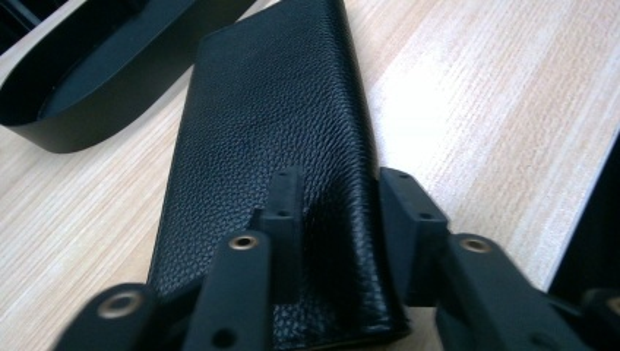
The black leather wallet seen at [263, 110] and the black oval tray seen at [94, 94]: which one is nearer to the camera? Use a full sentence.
Looking at the black leather wallet seen at [263, 110] and the black oval tray seen at [94, 94], the camera sits closer to the black leather wallet.
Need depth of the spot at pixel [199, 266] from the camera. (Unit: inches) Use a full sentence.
The spot at pixel [199, 266] is at a depth of 4.2 in.
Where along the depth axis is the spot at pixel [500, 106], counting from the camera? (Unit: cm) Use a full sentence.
The camera sees the spot at pixel [500, 106] at a depth of 12.7 cm.
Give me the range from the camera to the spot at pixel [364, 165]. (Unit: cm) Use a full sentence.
The z-distance from the camera to the spot at pixel [364, 165] is 10.2 cm.
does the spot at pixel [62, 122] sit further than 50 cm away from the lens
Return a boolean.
false
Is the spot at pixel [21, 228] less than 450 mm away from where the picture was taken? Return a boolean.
true
